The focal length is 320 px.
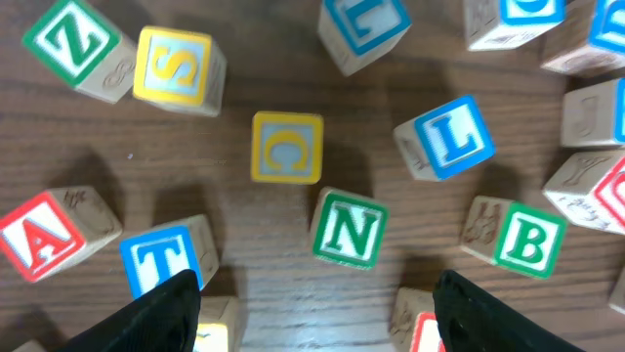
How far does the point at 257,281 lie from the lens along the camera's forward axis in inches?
6.62

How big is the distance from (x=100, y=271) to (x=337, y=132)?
0.14 meters

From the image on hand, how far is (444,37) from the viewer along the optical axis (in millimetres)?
171

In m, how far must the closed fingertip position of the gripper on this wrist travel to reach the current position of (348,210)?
0.05

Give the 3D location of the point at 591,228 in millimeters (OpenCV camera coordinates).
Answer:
(158, 30, 179)

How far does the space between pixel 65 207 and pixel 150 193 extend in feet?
0.12

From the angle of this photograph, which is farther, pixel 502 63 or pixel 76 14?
pixel 502 63

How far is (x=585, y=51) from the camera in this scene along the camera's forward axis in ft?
0.49

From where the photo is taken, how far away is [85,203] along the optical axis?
5.80 inches

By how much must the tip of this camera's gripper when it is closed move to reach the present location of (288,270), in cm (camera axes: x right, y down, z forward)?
(-1.3, 1.6, 7.4)

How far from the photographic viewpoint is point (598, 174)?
0.15m

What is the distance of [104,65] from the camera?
0.440 feet

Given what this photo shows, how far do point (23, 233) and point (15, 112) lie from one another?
2.70 inches

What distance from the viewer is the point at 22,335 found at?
0.16 meters

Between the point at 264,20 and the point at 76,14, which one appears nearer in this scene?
the point at 76,14

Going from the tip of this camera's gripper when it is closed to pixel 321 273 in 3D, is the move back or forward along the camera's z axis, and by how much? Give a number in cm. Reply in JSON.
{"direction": "forward", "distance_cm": 7.5}

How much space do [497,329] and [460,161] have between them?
91 millimetres

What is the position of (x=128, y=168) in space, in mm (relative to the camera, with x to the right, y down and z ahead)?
(-96, -4, 163)

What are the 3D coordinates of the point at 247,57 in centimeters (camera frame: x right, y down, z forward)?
(-3.5, -6.2, 16.5)

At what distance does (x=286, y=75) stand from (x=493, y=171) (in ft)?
0.41

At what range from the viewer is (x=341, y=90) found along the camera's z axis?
0.17 meters

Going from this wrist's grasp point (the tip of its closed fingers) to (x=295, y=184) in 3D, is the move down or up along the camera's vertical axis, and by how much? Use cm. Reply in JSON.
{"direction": "up", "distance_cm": 2.9}

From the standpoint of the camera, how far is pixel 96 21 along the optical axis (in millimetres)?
131

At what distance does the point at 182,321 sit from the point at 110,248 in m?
0.10
